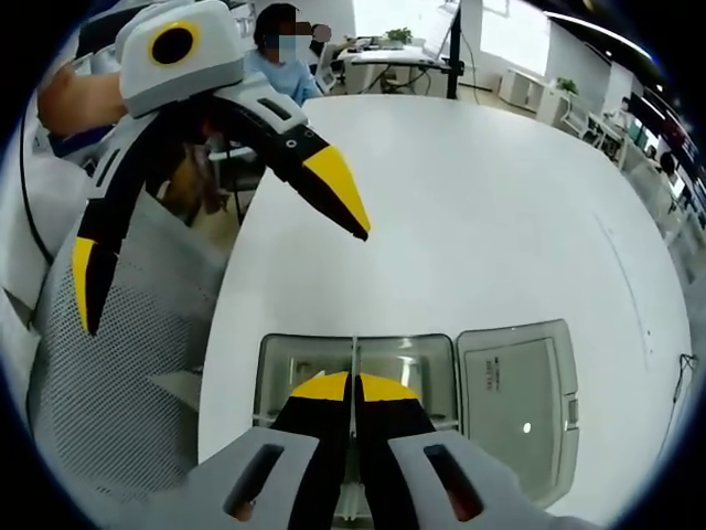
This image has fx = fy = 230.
What's the camera's distance to the box at pixel x=270, y=377?
~0.128 meters
Please determine how far apart the spot at pixel x=290, y=330 and the box at pixel x=270, y=377 are.
~0.055 meters
Compute the depth of the spot at pixel x=285, y=306 in camera coordinates.
~0.193 meters
How far away does the spot at pixel x=389, y=150 sit from the point where this was shot?
~0.314 meters
Is the spot at pixel x=239, y=399 farther from the camera than the spot at pixel x=330, y=209, or is it the other way around?
the spot at pixel x=239, y=399
between the spot at pixel x=214, y=393 and the spot at pixel x=349, y=215 which is further from camera
the spot at pixel x=214, y=393
Can you tell how far the spot at pixel x=290, y=330 is from the camera?
~0.180 meters
how far the spot at pixel x=214, y=393 from the spot at pixel x=389, y=150
~0.369 meters
